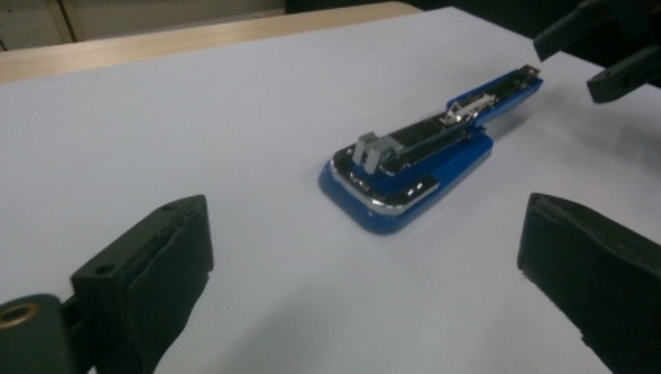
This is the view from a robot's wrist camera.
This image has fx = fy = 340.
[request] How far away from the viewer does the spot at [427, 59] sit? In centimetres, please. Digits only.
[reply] 36.3
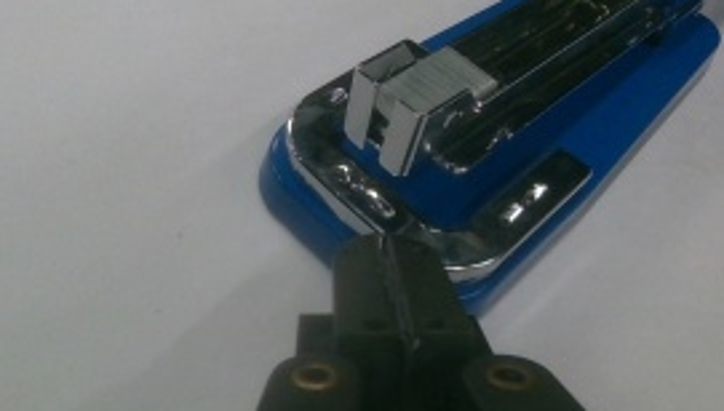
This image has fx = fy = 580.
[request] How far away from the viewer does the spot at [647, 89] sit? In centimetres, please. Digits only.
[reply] 15.1
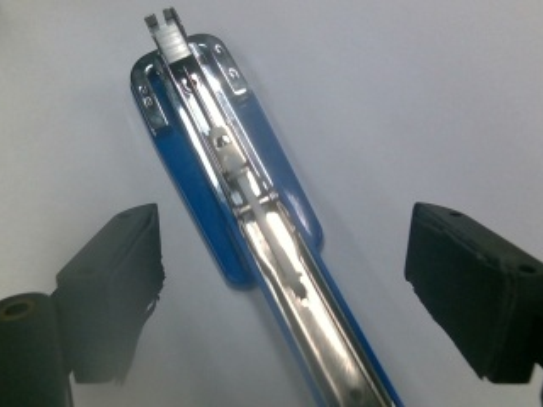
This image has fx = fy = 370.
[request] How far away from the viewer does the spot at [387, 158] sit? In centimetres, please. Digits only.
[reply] 18.3
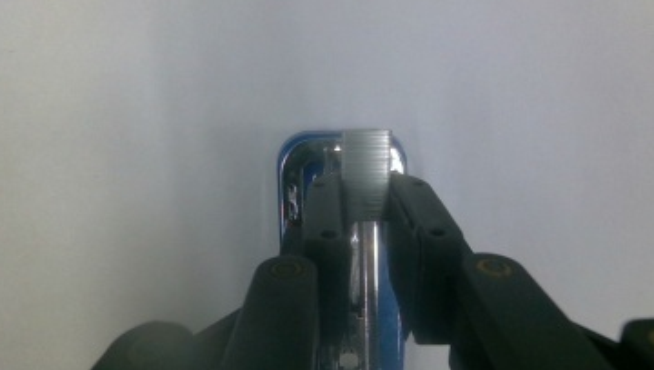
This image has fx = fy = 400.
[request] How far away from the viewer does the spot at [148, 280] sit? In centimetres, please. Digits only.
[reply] 18.5
